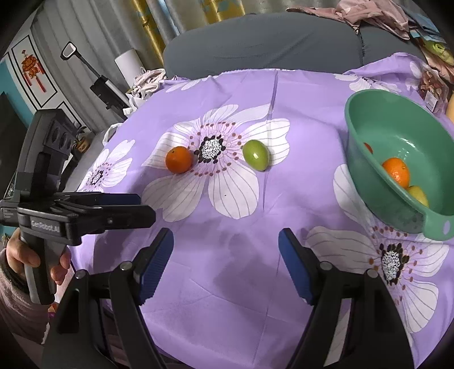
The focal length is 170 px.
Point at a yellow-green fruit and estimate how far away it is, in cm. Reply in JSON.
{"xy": [256, 154], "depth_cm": 21.4}
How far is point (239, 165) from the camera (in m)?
0.244
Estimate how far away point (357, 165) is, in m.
0.138
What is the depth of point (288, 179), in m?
0.200
